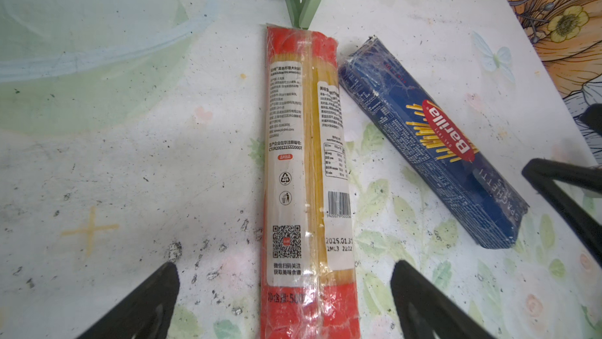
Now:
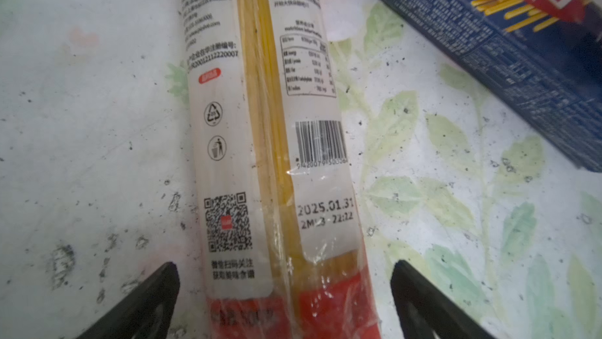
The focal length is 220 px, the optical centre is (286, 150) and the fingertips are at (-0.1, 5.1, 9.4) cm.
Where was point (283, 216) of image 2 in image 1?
[319, 242]
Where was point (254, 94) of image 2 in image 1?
[308, 172]
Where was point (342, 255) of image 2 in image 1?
[346, 270]
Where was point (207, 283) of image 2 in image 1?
[268, 277]
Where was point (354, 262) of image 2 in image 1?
[351, 275]
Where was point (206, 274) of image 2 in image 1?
[268, 271]
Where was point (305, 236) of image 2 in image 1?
[329, 255]
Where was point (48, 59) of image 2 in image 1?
[182, 123]
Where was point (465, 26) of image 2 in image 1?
[416, 151]
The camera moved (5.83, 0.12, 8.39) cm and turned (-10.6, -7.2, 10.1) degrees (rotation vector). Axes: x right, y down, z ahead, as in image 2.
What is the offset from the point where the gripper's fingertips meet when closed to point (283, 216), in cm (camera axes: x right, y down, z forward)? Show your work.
Same point in image 1: (319, 242)
Lens distortion: small
Without the rotation = (319, 242) rotated by (10.6, 7.2, -10.1) degrees = (357, 190)
Disparity in x = 357 - 283 = 74 px
Pixels from centre = 357 - 286 = 71 px
Depth = (focal length * move right - pixels from centre * move ahead) / disparity = (220 * 5.83 - 71 * 8.39) / 74 = (1282.6 - 595.69) / 74 = 686.91 / 74 = 9.3 cm
Right of the camera: about -0.1 cm
Down from the camera: about 2.6 cm
Offset = (right, down, depth) - fingertips = (-0.1, 2.6, 9.3) - (-0.1, 5.1, 9.4) = (0.0, -2.5, -0.1) cm
Would closing now pinch that exact spot? no
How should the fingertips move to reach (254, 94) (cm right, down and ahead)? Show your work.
Same point in image 1: (308, 172)
Lens distortion: small
Without the rotation = (308, 172) rotated by (10.6, 7.2, -10.1) degrees = (336, 125)
Disparity in x = 336 - 254 = 82 px
Pixels from centre = 336 - 286 = 50 px
Depth = (focal length * move right - pixels from centre * move ahead) / disparity = (220 * 5.83 - 50 * 8.39) / 82 = (1282.6 - 419.5) / 82 = 863.1 / 82 = 10.5 cm
Right of the camera: about -1.5 cm
Down from the camera: about -2.5 cm
Offset = (right, down, depth) - fingertips = (-1.5, -2.5, 10.5) - (-0.1, 5.1, 9.4) = (-1.4, -7.6, 1.1) cm
Would closing now pinch that exact spot? no
